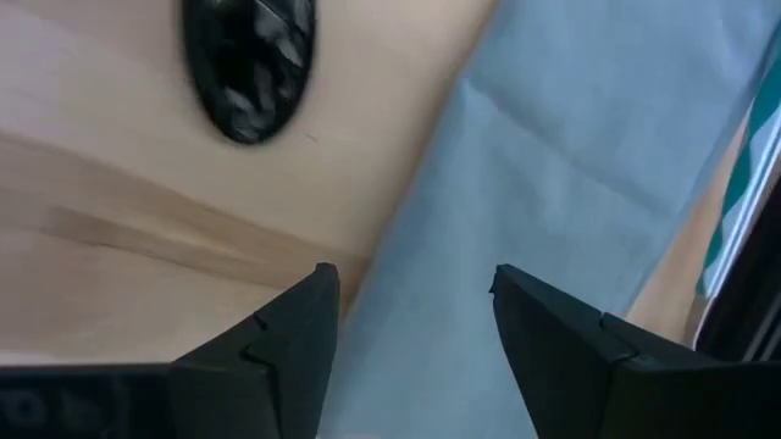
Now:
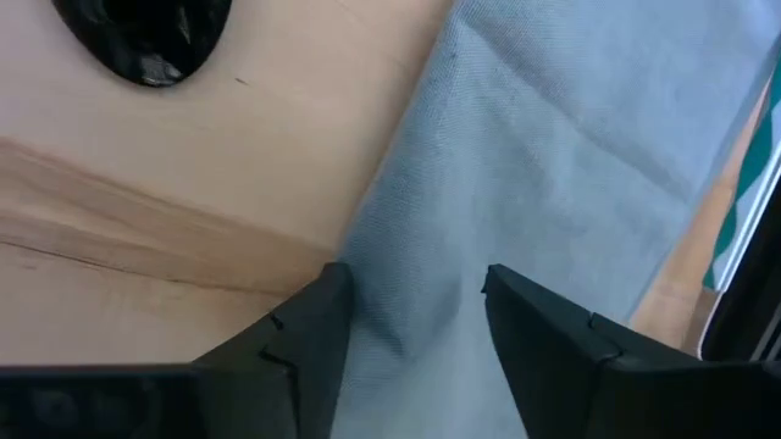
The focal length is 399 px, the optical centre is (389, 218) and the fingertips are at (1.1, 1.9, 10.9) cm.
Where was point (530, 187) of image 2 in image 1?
[528, 207]
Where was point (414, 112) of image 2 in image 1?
[431, 152]
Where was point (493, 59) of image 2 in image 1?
[495, 110]
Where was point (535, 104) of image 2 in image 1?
[530, 143]
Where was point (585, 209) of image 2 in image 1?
[577, 225]
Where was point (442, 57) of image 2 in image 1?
[453, 110]
